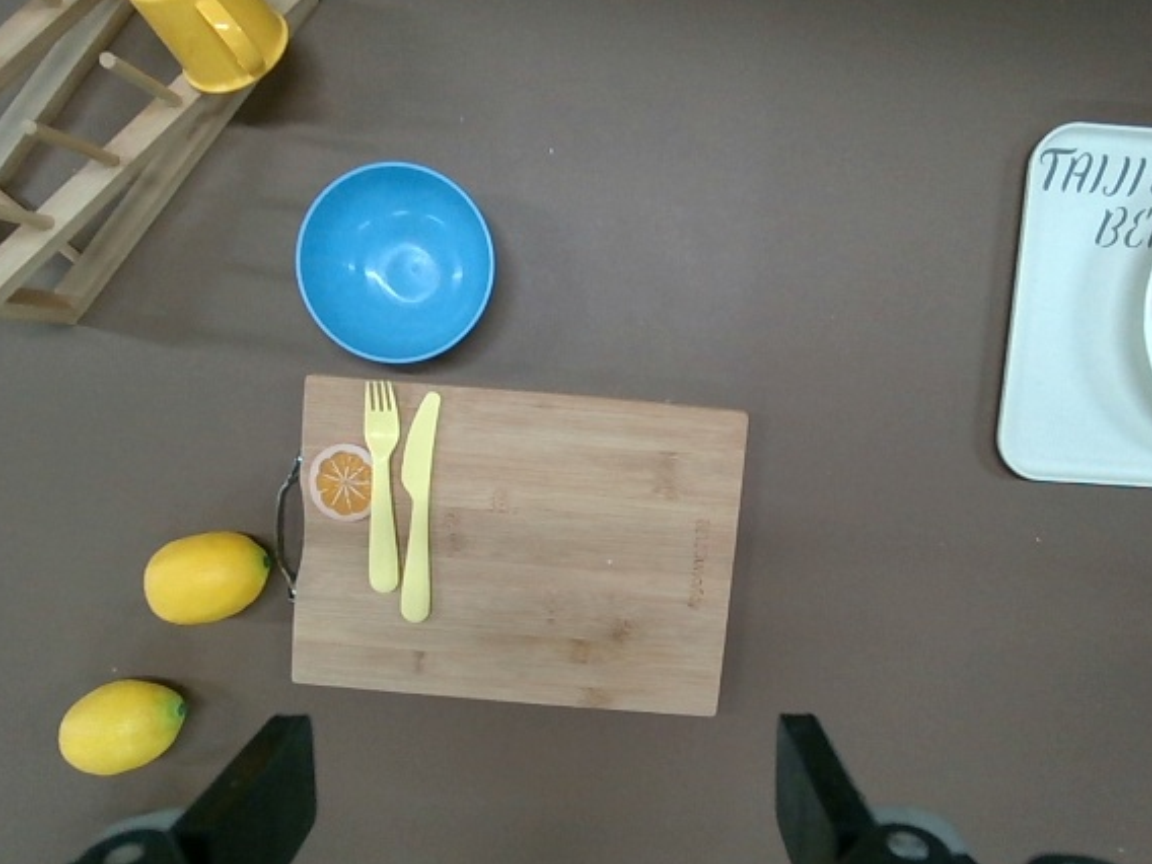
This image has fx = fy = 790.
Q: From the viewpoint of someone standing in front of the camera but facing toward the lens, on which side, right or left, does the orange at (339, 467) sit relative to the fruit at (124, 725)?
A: Left.
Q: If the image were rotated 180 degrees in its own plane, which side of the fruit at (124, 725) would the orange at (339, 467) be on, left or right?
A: Left.
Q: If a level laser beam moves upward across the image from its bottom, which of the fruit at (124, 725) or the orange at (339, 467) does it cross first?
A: The fruit.
